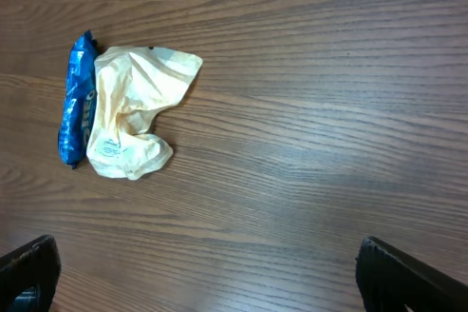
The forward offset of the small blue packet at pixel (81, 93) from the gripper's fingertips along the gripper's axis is 33.4 centimetres.
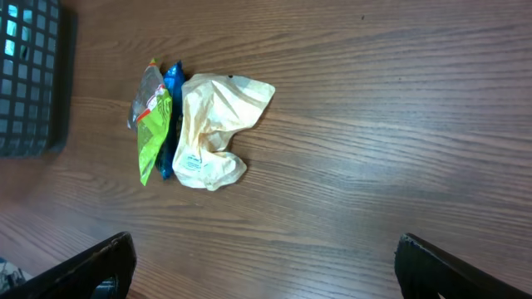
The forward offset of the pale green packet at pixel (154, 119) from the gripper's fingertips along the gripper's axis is 31.8 centimetres.
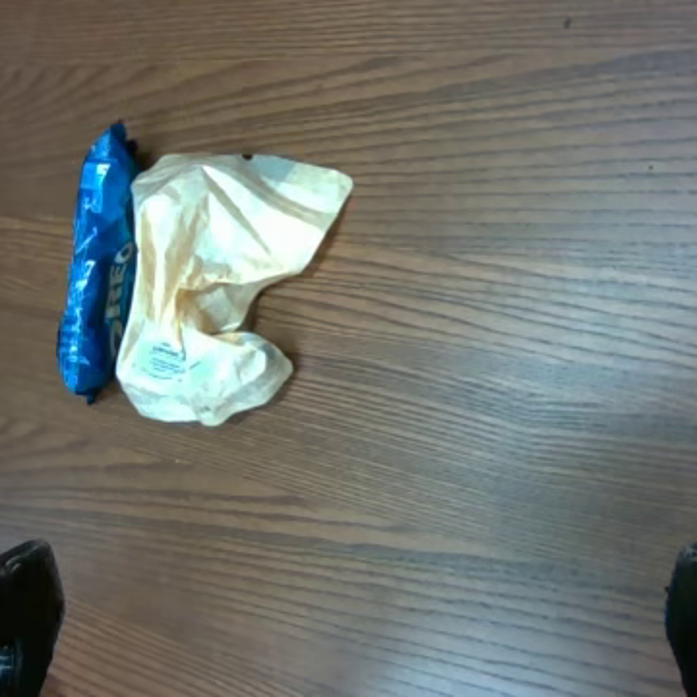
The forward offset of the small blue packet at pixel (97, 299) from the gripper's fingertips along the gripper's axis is 32.4 centimetres.
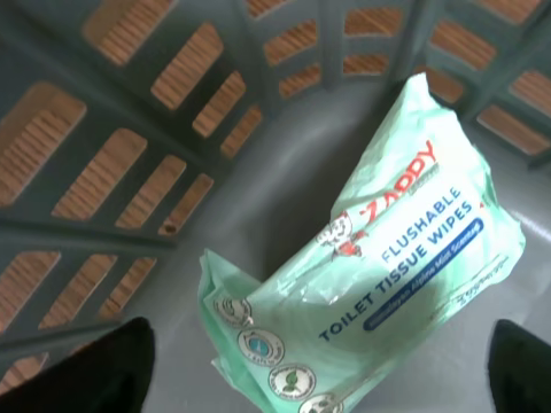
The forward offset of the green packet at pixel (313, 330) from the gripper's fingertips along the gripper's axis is 1.1 centimetres.
